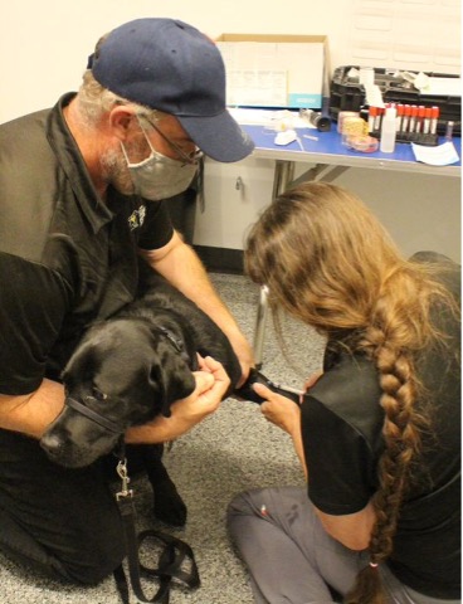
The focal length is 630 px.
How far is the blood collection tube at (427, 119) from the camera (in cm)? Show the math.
Edge pixels: (428, 107), (425, 134)
True size ~ 10.2 cm
Size in the image = sqrt((428 - 425)**2 + (134 - 107)**2) = 27 px
Distance from the camera = focal length * true size / size in the image = 630 * 10.2 / 27 = 238.0 cm
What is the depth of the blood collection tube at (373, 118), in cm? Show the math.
Edge pixels: (373, 106), (371, 133)
True size ~ 10.0 cm
Size in the image = sqrt((373 - 371)**2 + (133 - 106)**2) = 27 px
Distance from the camera = focal length * true size / size in the image = 630 * 10.0 / 27 = 233.3 cm
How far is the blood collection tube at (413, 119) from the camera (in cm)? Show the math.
Edge pixels: (414, 105), (412, 133)
True size ~ 10.5 cm
Size in the image = sqrt((414 - 412)**2 + (133 - 105)**2) = 28 px
Distance from the camera = focal length * true size / size in the image = 630 * 10.5 / 28 = 236.2 cm
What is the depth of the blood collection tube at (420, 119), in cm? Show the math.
Edge pixels: (421, 105), (418, 133)
True size ~ 10.7 cm
Size in the image = sqrt((421 - 418)**2 + (133 - 105)**2) = 28 px
Distance from the camera = focal length * true size / size in the image = 630 * 10.7 / 28 = 240.8 cm
